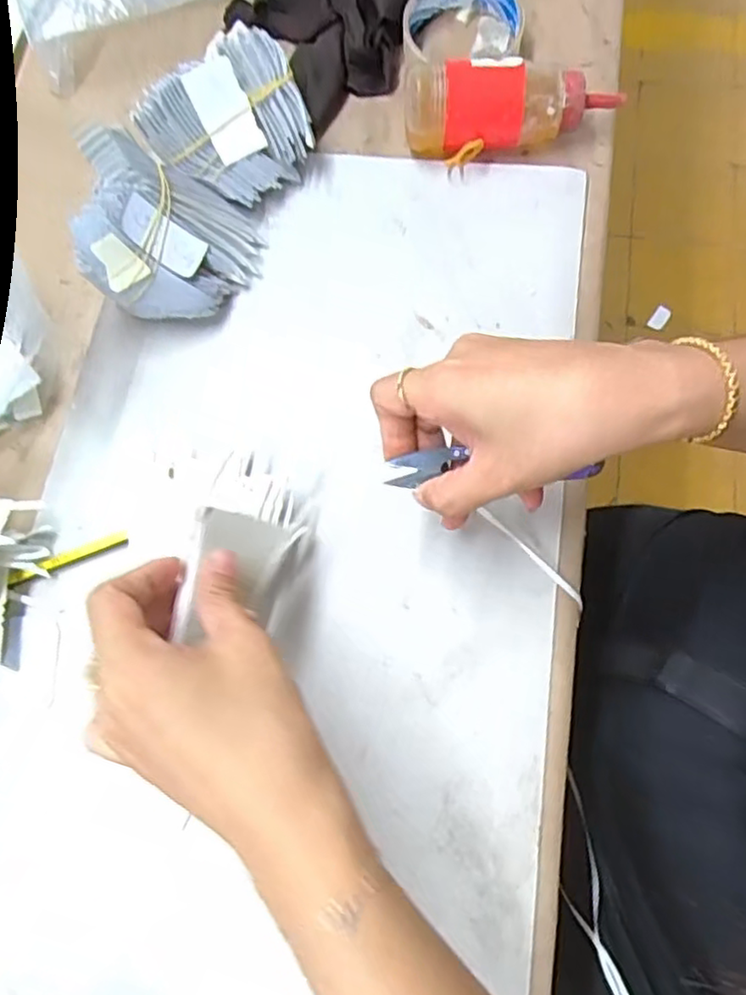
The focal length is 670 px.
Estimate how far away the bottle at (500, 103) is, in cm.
43.8
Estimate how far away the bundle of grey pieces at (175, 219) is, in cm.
40.8
